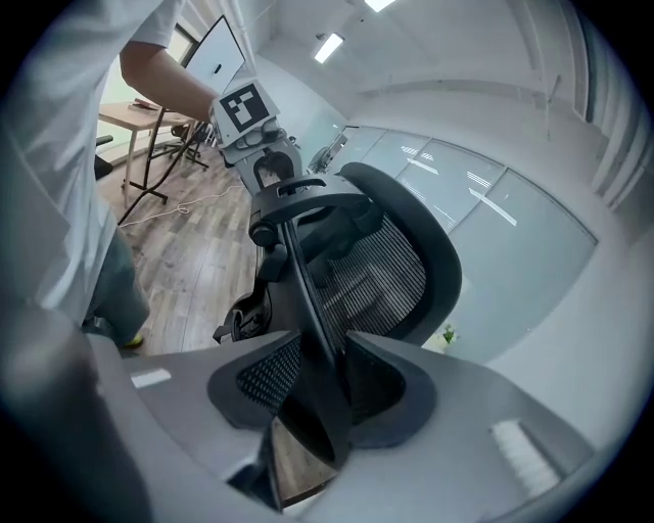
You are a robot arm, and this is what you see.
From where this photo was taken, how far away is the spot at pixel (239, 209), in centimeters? Close to 184.4 centimeters.
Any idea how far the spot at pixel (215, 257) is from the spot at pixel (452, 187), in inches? 93.3 inches or so.
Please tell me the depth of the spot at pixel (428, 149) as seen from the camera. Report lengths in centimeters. About 154.1 centimeters.
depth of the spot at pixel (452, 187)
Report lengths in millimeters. Looks like 1253 millimeters.
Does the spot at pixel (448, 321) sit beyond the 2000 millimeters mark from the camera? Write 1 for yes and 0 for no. 0
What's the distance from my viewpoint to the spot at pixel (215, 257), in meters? I'd estimate 1.164 meters.
